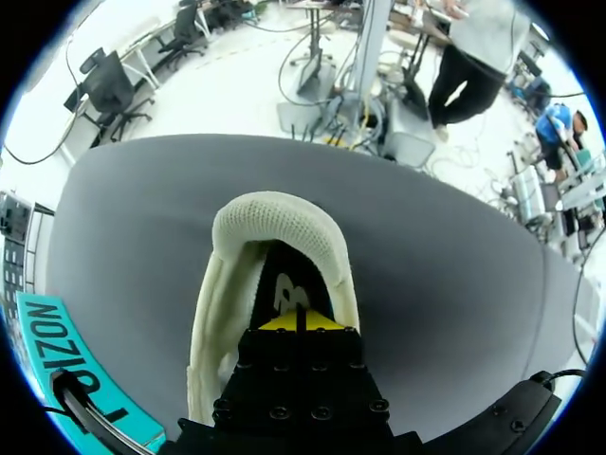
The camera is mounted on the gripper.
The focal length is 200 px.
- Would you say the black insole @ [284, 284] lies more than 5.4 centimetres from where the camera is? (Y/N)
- Y
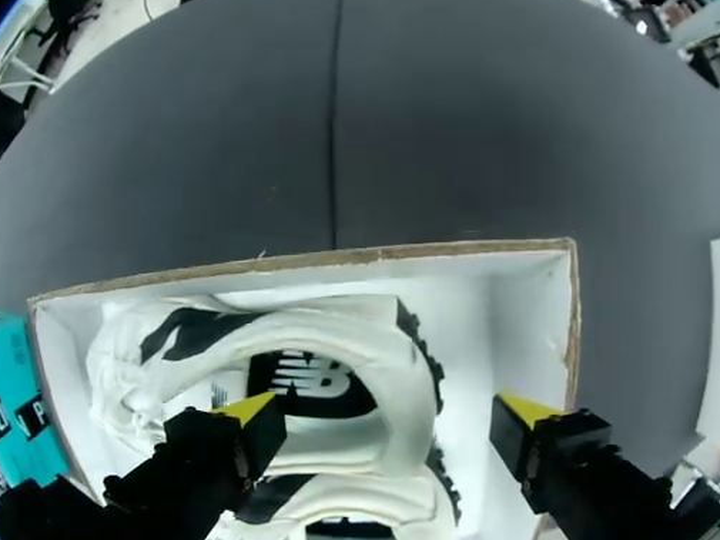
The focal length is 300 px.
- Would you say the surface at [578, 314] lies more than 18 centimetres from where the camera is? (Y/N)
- N
